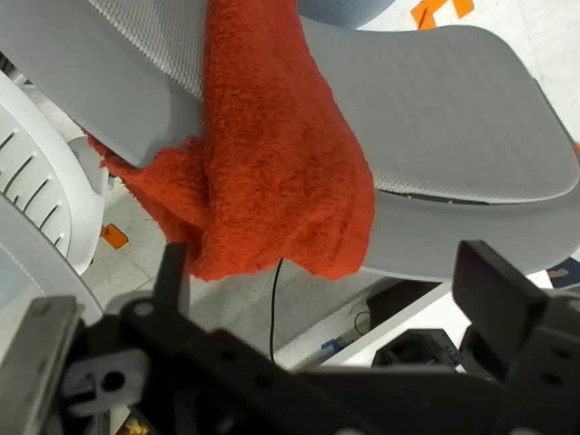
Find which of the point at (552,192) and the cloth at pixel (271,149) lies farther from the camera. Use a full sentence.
Given the point at (552,192) and the cloth at pixel (271,149), the farther one from the lens is the point at (552,192).
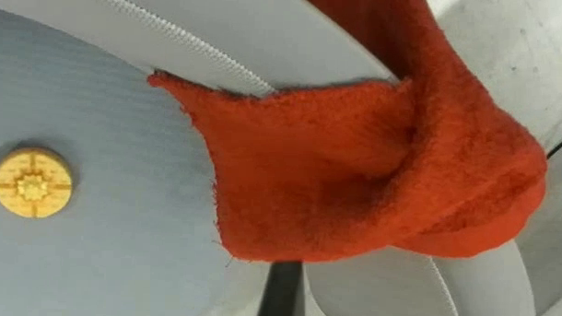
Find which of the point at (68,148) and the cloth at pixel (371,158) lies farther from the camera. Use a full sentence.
Given the point at (68,148) and the cloth at pixel (371,158), the farther one from the lens is the point at (68,148).
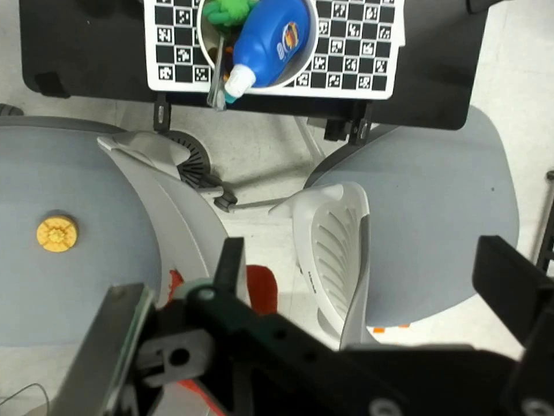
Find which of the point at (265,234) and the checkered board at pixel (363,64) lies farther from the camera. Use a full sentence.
Given the point at (265,234) and the checkered board at pixel (363,64), the farther one from the lens is the point at (265,234).
